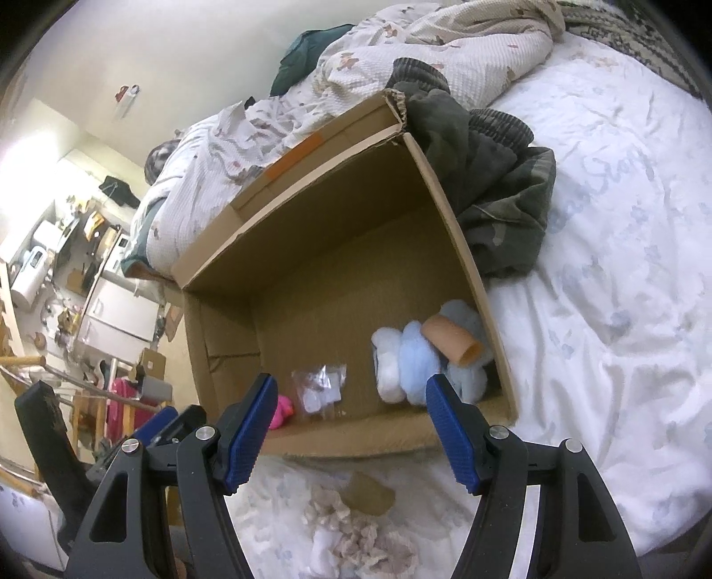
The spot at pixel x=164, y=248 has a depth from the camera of 47.6 centimeters.
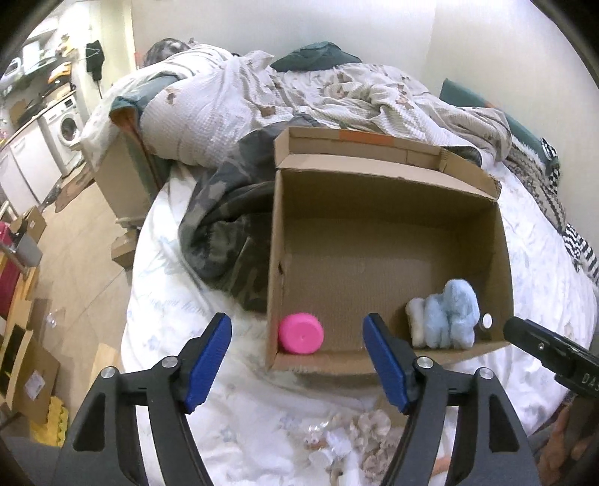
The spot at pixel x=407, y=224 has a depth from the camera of 31.0 centimeters.
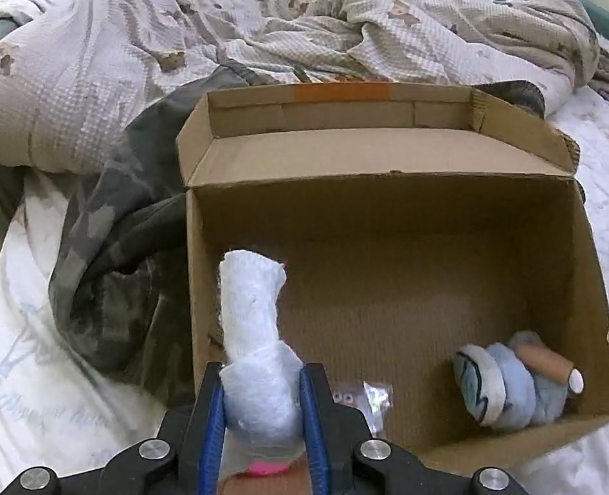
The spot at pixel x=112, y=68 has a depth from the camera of 42.0 centimeters.
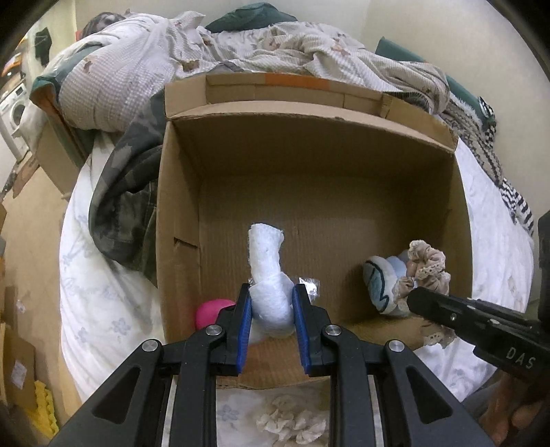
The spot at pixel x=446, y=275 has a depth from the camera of 11.2 centimeters.
